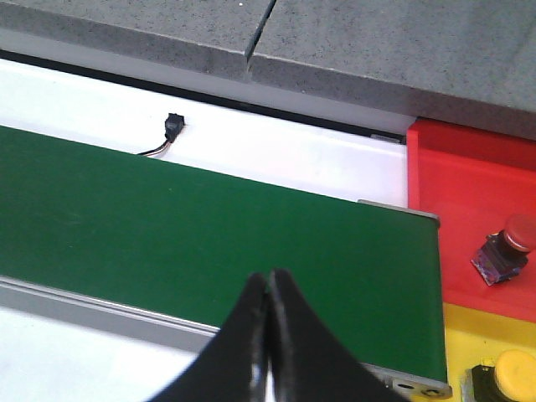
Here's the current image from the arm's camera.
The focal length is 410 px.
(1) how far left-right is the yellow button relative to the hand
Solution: 179 mm right
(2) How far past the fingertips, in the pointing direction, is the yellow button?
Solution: 144 mm
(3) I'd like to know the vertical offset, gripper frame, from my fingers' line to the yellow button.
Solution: 155 mm down
